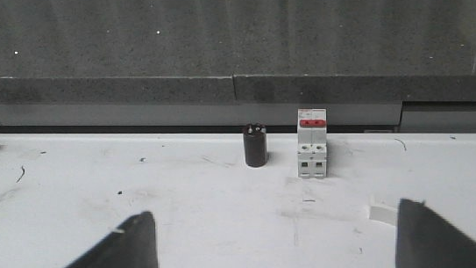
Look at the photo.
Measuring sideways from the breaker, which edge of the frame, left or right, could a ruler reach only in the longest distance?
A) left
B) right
A) left
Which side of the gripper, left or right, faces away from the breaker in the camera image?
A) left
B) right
A) left
